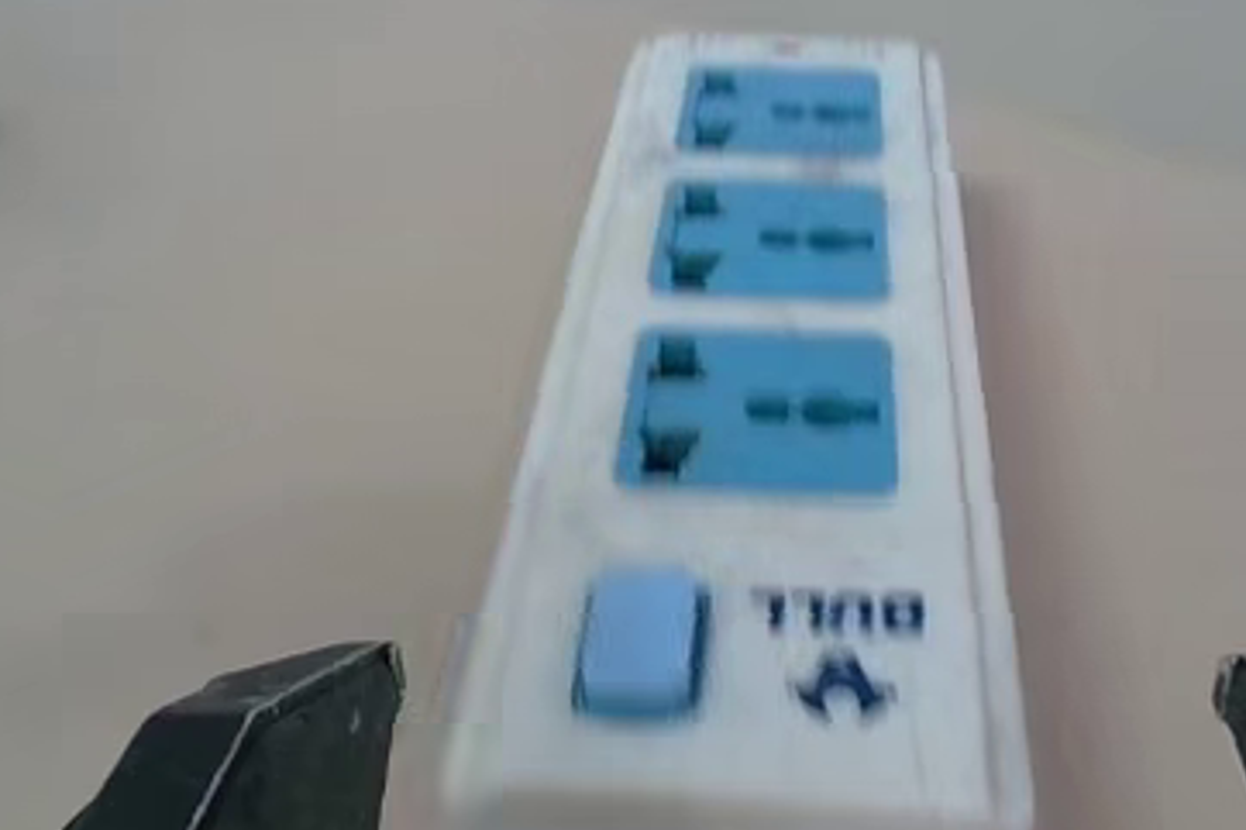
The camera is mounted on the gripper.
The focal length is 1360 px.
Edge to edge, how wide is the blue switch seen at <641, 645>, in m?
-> 0.012 meters.
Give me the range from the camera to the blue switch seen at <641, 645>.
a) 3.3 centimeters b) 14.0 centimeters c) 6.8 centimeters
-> b
